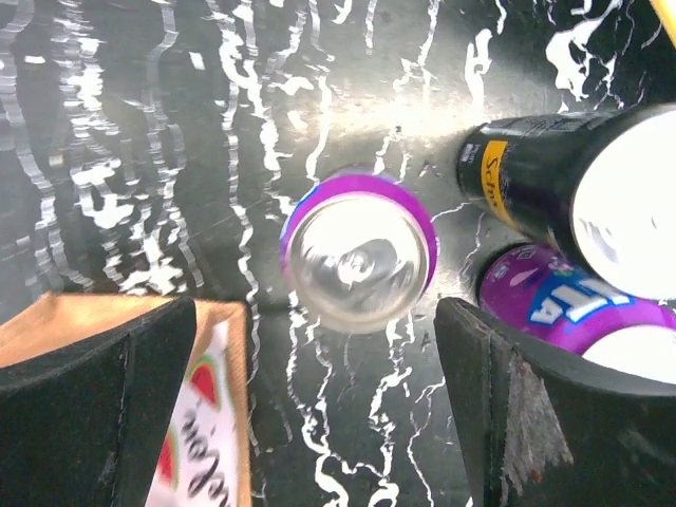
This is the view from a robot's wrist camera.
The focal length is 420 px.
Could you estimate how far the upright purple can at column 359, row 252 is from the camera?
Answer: 6.1 in
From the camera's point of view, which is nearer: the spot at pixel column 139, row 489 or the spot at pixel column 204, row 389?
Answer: the spot at pixel column 139, row 489
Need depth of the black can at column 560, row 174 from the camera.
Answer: 4.9 in
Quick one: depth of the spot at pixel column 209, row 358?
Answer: 9.7 in
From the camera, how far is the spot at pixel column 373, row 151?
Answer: 10.1 in
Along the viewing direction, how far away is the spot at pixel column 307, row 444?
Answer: 12.4 in
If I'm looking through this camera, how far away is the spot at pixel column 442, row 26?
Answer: 9.4 in
